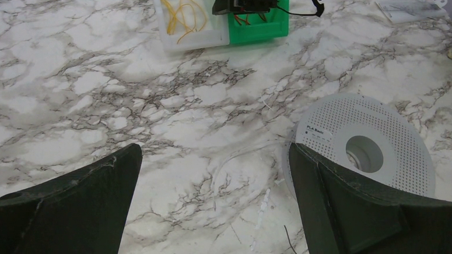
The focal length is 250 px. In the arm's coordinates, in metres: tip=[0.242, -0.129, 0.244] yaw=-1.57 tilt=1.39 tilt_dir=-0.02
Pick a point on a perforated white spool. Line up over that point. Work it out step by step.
Perforated white spool: at (345, 116)
Spot straight below the gripper: (203, 213)
Gap right in the image ≈ 0.202 m
Gap up in the image ≈ 0.127 m
Image right, in the arm's axes = (cos(yaw), sin(yaw)) = (cos(-1.57), sin(-1.57)) = (0.001, -1.000)
Image up, in the arm's axes = (-sin(yaw), cos(yaw)) = (1.000, 0.001)
Move = gap right · image right + gap up · image up = 0.202 · (0.001, -1.000) + 0.127 · (1.000, 0.001) = (0.127, -0.202) m
New position = tip + move = (0.242, -0.129) + (0.127, -0.202) = (0.369, -0.331) m
Length of the move = √(0.127² + (-0.202)²) = 0.239 m
Lined up before moving (within 0.02 m)? 0.239 ≥ 0.02, so no
